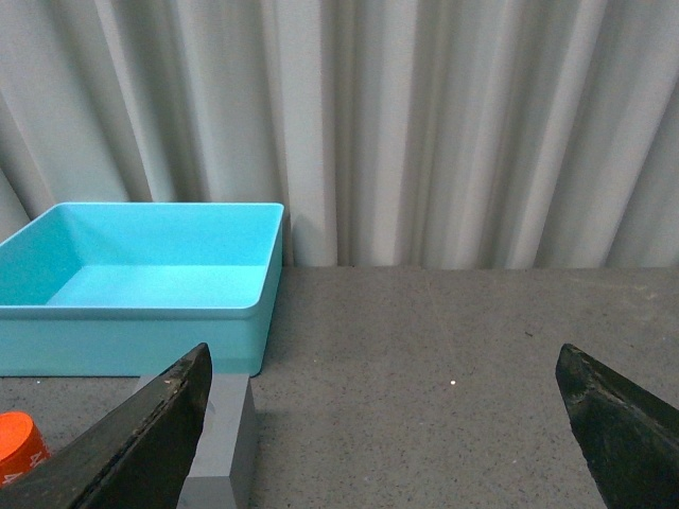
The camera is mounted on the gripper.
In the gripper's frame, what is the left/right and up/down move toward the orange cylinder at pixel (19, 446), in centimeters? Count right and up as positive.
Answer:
(-22.7, -18.4)
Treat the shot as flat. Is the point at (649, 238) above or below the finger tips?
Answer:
above
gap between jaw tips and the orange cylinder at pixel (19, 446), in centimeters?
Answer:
31.1
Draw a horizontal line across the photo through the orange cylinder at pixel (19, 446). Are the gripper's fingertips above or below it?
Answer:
above
